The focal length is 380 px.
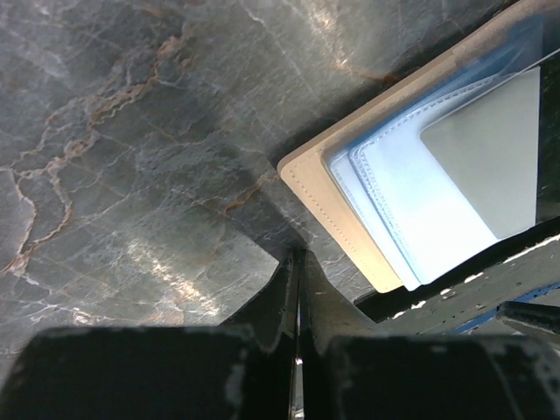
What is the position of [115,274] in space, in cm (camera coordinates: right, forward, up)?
(-5.6, 13.3, -2.2)

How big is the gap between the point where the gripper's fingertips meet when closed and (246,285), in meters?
0.025

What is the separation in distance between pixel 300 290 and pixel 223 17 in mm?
69

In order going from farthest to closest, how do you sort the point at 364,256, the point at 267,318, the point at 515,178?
the point at 364,256 → the point at 515,178 → the point at 267,318

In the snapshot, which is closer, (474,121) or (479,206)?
(474,121)

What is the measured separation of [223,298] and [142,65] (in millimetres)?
99

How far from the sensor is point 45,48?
0.082 m

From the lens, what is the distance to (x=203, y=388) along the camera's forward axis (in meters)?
0.030

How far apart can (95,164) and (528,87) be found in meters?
0.121

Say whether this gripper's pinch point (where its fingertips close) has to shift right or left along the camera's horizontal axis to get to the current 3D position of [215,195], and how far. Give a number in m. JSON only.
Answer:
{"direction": "left", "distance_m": 0.028}

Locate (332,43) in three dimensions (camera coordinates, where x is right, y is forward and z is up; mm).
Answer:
(13, 95, 42)

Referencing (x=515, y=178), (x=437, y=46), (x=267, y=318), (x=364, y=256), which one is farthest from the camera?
(x=364, y=256)

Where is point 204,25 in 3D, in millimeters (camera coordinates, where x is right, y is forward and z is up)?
(-17, 86, 41)

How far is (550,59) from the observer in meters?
0.096

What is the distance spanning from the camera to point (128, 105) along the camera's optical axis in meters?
0.094

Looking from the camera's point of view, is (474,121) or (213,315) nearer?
(474,121)

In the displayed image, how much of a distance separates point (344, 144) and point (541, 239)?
0.149 m

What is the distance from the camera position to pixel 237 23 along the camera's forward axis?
0.087m

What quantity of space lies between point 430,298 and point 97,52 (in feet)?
0.630

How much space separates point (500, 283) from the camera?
0.216 m

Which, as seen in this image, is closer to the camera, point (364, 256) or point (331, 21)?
point (331, 21)

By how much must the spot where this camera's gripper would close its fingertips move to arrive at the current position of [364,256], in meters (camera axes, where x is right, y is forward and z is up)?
(0.026, 0.002, 0.000)

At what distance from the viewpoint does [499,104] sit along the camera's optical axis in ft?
0.346

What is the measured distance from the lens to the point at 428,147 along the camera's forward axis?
11.7 centimetres

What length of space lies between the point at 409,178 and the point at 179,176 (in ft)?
0.240

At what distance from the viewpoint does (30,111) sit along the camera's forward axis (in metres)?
0.090

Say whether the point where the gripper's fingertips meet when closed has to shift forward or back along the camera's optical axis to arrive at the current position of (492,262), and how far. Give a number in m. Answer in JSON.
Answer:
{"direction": "forward", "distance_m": 0.050}
